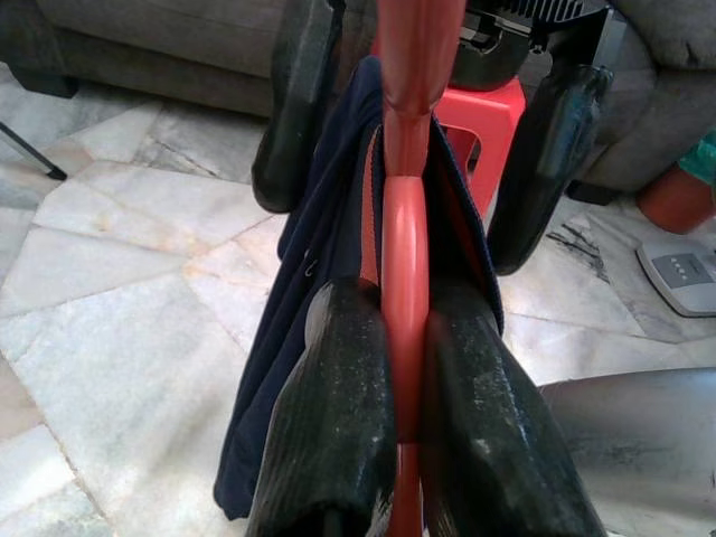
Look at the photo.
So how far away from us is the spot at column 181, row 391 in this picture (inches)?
32.0in
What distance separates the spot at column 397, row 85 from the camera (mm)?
71mm
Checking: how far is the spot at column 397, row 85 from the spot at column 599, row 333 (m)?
1.170m
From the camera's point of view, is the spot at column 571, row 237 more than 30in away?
Yes
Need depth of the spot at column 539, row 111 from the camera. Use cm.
14.1cm
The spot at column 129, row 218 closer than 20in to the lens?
No
